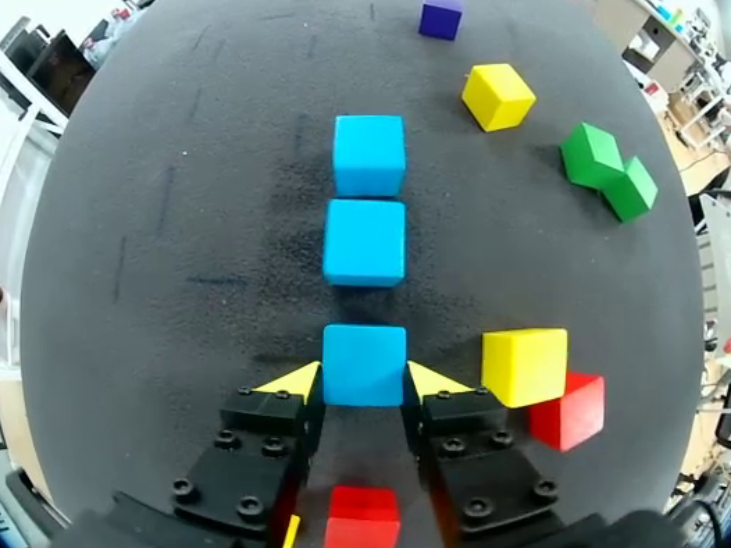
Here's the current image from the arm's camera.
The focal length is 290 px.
Query: Depth of the red cube at (567, 411) from the viewer? Use inches. Round it.
Result: 4 in.
Query: gripper aperture needed for the end blue cube at (363, 360)? Use inches. Round it.
Result: 1 in.
